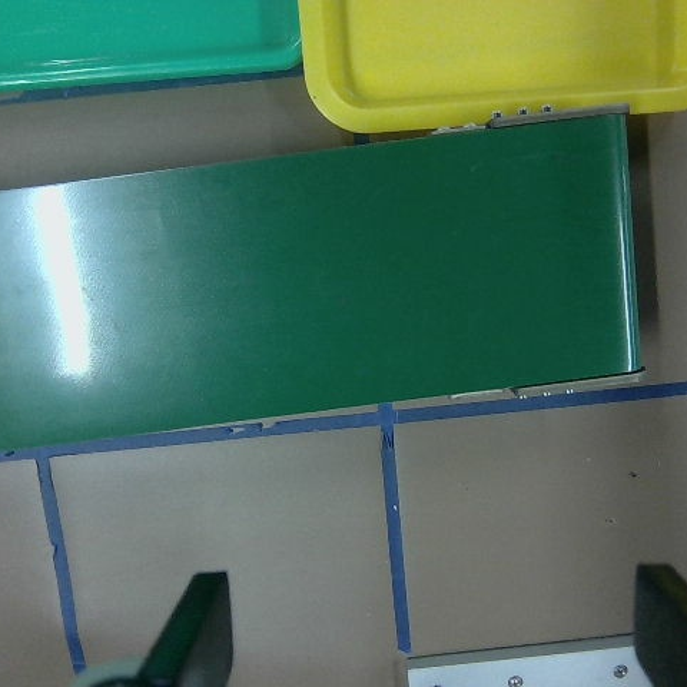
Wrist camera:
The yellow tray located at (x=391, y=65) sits 14.2 inches from the gripper's fingertips.
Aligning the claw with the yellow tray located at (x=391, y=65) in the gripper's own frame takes 0.2 inches left and 8.1 inches up.
